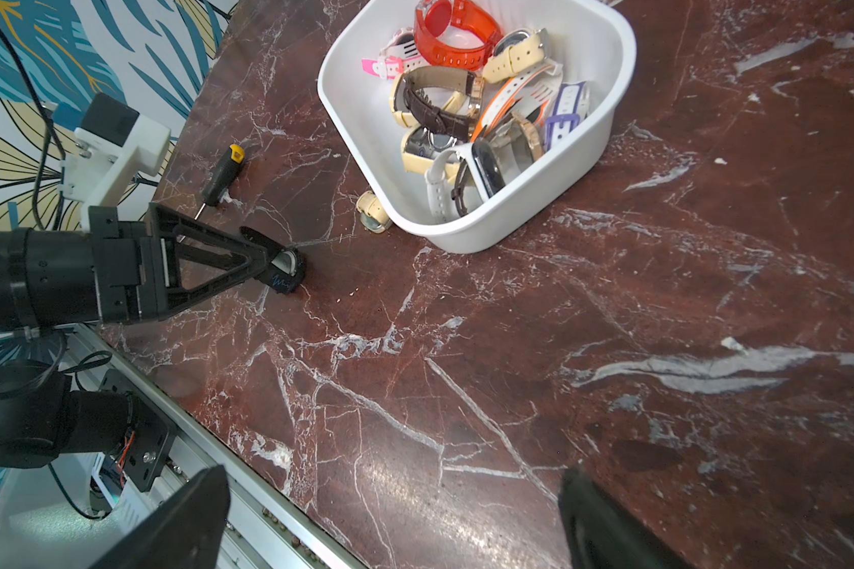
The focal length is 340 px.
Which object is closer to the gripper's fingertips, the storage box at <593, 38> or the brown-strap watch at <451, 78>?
storage box

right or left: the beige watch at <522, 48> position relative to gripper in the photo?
right

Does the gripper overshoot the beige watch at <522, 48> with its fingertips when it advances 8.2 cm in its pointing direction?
No

